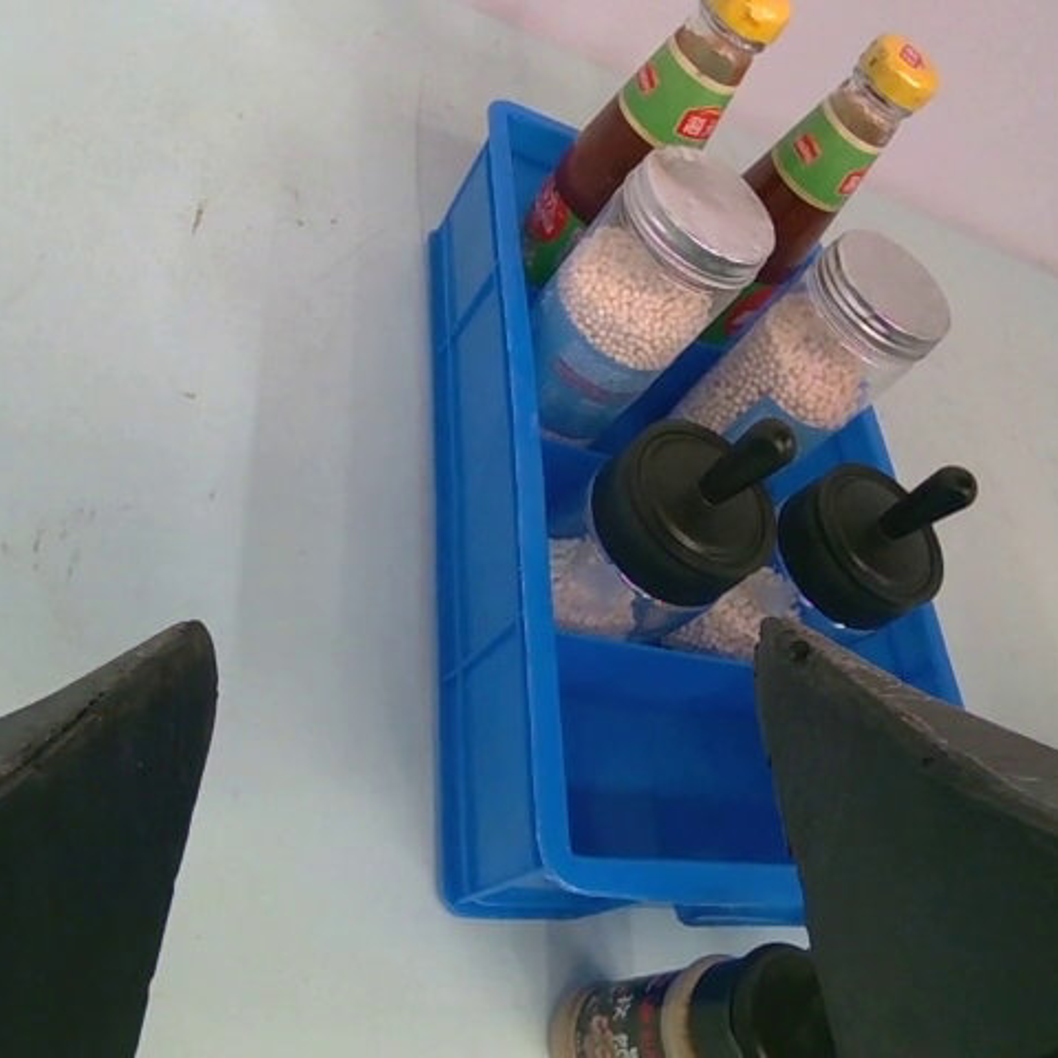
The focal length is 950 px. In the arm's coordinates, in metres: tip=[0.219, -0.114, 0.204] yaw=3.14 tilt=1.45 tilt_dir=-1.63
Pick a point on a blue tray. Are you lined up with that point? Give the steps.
Blue tray: pixel (602, 765)
Spot straight below the gripper: (208, 887)
Offset right in the picture ≈ 0.148 m
Offset up in the picture ≈ 0.059 m
Picture right, in the arm's axes = (cos(yaw), sin(yaw)) = (cos(3.14), sin(3.14)) = (-1.000, 0.002)
Picture up, in the arm's axes = (-sin(yaw), cos(yaw)) = (-0.002, -1.000)
Move = offset right × picture right + offset up × picture up = 0.148 × (-1.000, 0.002) + 0.059 × (-0.002, -1.000) = (-0.148, -0.059) m
Target = tip + move = (0.219, -0.114) + (-0.148, -0.059) = (0.071, -0.173) m
Length of the move = √((-0.148)² + (-0.059)²) = 0.159 m
Lined up (within 0.02 m)? 0.159 ≥ 0.02, so no
